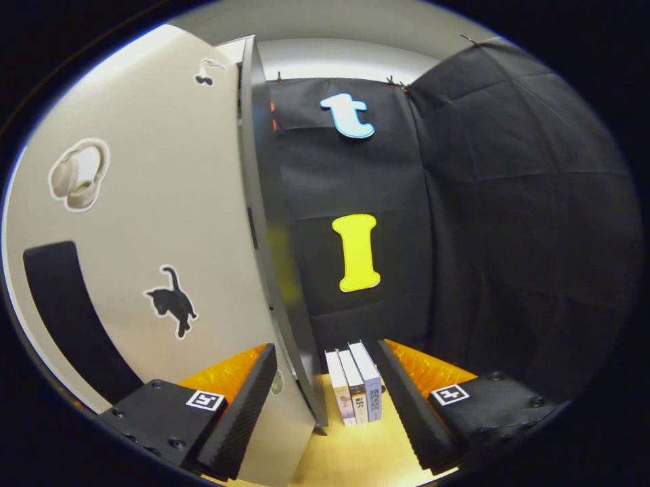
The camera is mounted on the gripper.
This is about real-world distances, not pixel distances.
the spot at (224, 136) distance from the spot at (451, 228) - 747 mm
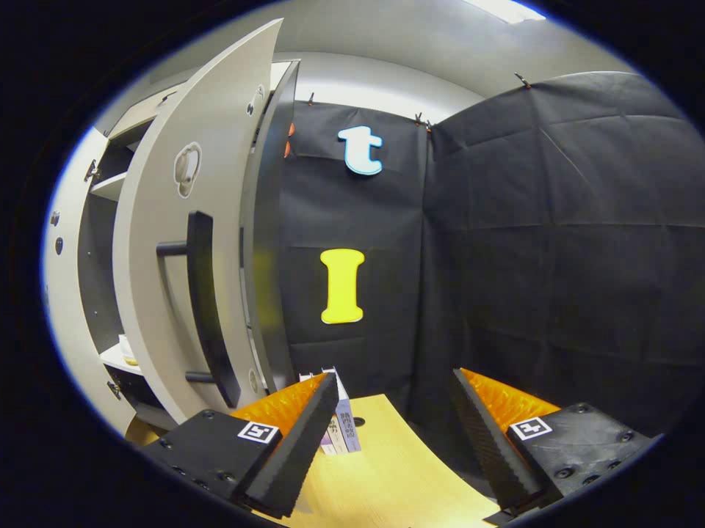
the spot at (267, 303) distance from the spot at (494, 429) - 418 mm
